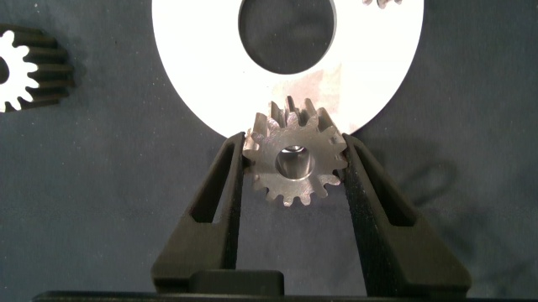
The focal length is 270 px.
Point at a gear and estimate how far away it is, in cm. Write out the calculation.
Location: (296, 145)
Endpoints: (250, 165), (341, 136)
Size in the image = sqrt((341 - 250)**2 + (165 - 136)**2) = 96 px
Real size ~ 3.8 cm
Depth = focal length * real size / size in the image = 270 * 3.8 / 96 = 10.7 cm
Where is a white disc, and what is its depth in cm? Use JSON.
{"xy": [227, 88], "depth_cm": 14.8}
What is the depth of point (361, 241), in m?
0.092
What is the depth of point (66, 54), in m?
0.149
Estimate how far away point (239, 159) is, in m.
0.101
